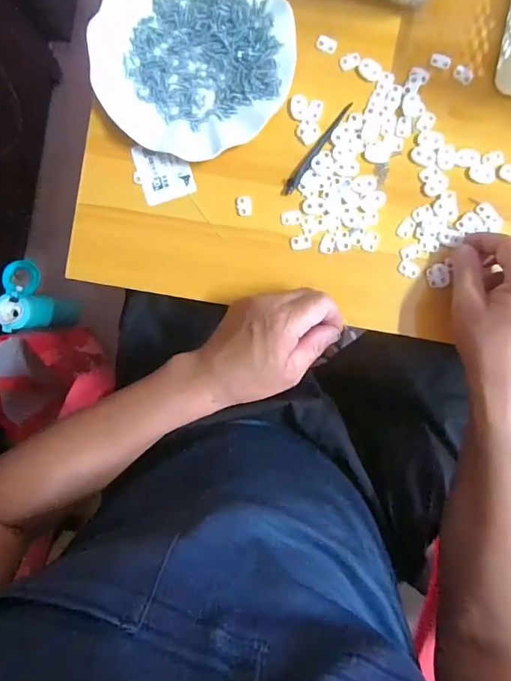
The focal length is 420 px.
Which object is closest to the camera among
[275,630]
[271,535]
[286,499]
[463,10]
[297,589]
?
[275,630]

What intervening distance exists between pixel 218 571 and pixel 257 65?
1.347ft

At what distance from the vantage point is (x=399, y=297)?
0.40 meters

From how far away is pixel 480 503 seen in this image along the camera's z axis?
0.34 meters

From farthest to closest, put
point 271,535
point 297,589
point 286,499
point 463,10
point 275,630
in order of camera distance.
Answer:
point 463,10 > point 286,499 > point 271,535 > point 297,589 > point 275,630

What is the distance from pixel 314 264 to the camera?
15.73 inches

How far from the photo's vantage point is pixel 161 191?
397mm

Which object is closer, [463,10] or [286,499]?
[286,499]

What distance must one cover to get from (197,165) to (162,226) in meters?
0.07

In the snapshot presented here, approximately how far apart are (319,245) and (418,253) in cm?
9.4

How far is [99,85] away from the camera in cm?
37.8

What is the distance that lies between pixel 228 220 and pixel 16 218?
60.8 centimetres

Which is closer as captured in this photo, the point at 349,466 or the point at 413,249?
the point at 413,249

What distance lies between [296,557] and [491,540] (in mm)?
162

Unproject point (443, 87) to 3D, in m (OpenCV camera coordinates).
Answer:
(0.176, -0.239, 0.389)

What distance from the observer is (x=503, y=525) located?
335mm

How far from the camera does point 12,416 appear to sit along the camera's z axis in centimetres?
70.6

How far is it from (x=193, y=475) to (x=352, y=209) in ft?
0.93

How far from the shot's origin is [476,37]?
384mm

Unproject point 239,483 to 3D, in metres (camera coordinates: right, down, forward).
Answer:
(-0.014, 0.118, 0.352)

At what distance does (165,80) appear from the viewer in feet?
1.27

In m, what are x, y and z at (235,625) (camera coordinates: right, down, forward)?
(-0.011, 0.154, 0.231)

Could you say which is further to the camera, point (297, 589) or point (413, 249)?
point (413, 249)
